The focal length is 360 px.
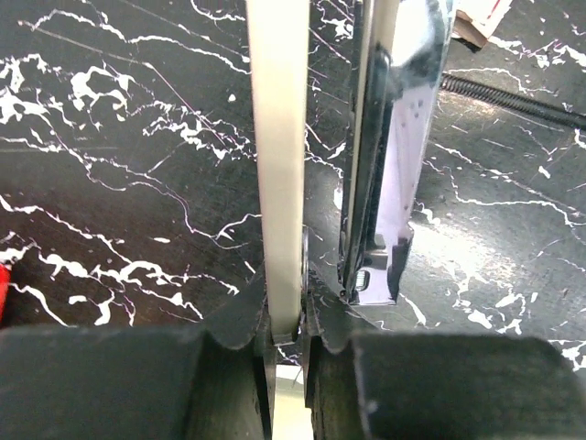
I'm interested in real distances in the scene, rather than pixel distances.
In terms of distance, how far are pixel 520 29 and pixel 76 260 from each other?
12.68 inches

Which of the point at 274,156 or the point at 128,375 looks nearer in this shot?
the point at 128,375

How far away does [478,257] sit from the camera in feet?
0.724

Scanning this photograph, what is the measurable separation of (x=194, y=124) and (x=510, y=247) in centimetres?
21.5

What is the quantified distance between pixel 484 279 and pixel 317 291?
0.158 meters

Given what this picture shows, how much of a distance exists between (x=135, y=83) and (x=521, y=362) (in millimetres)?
261

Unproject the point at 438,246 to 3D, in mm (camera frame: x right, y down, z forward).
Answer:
(90, 14, 222)

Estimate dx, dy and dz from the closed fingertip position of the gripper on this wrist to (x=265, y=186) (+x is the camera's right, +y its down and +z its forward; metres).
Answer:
(-0.004, -0.027, -0.073)

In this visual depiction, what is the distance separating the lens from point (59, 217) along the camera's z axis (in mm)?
235

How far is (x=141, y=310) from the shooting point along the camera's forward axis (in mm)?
231

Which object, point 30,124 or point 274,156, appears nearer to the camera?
point 274,156

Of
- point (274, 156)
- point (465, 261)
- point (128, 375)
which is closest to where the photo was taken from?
point (128, 375)

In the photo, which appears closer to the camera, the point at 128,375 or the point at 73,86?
the point at 128,375

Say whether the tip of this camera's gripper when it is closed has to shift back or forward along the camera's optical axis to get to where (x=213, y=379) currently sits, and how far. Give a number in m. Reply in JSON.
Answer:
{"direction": "back", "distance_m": 0.102}

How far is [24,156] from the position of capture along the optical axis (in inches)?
9.35

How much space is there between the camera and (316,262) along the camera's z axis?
0.226 m

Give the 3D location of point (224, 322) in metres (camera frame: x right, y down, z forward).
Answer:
(-0.016, 0.023, 0.083)

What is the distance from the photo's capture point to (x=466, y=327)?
0.722ft

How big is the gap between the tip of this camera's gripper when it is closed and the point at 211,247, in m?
0.095

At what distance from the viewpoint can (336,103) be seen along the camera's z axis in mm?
228

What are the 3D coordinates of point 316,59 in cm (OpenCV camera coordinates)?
(1.4, -10.6, 22.9)

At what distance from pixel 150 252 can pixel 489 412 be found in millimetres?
230

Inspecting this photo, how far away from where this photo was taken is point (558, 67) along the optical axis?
22.1 cm

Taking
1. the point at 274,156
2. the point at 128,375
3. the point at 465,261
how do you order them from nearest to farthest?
1. the point at 128,375
2. the point at 274,156
3. the point at 465,261

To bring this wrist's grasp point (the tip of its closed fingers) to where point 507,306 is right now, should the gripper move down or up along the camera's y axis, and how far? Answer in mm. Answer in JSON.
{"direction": "down", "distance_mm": 32}

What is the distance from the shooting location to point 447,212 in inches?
8.76
